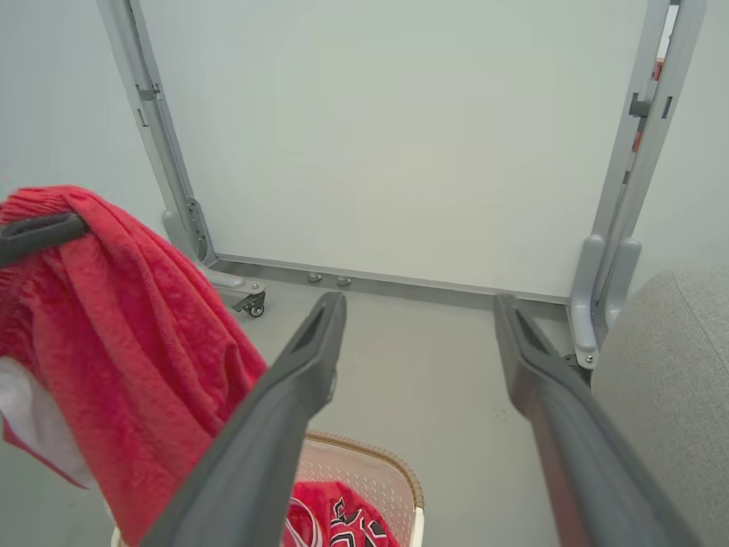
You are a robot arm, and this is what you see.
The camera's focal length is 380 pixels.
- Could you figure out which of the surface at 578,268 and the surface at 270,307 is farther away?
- The surface at 270,307 is further.
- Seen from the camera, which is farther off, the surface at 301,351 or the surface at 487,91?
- The surface at 487,91 is further away.
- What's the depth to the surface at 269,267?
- The camera is 44.0 inches from the surface at 269,267.
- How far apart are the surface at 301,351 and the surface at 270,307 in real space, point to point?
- Looks like 36.2 inches.
